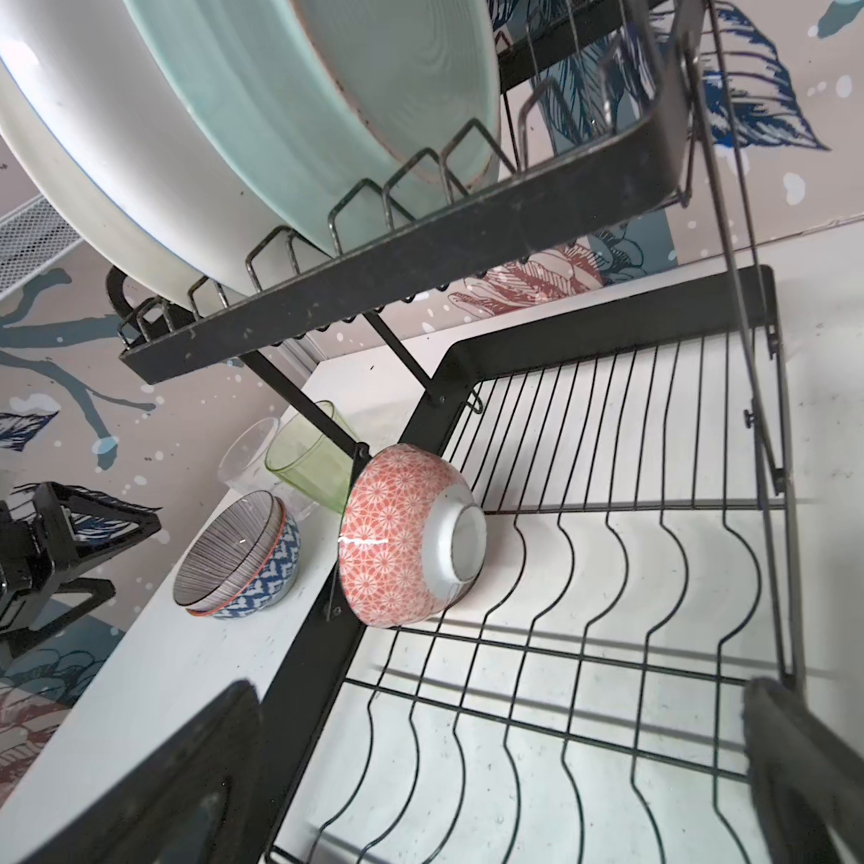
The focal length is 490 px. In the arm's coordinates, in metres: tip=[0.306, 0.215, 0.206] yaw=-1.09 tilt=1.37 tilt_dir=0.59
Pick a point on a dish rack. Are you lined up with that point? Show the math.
Dish rack: at (412, 258)
Going straight down, the gripper lands: below the image
Error right in the image ≈ -0.001 m
Error up in the image ≈ 0.096 m
Image right, in the arm's axes = (cos(yaw), sin(yaw)) = (cos(-1.09), sin(-1.09)) = (0.462, -0.887)
Image up, in the arm's axes = (-sin(yaw), cos(yaw)) = (0.887, 0.462)
Move = error right · image right + error up · image up = -0.001 · (0.462, -0.887) + 0.096 · (0.887, 0.462) = (0.085, 0.045) m
Target = tip + move = (0.306, 0.215) + (0.085, 0.045) = (0.391, 0.260) m
Distance to move = √(0.085² + 0.045²) = 0.096 m
Lined up (within 0.02 m)? 0.096 ≥ 0.02, so no
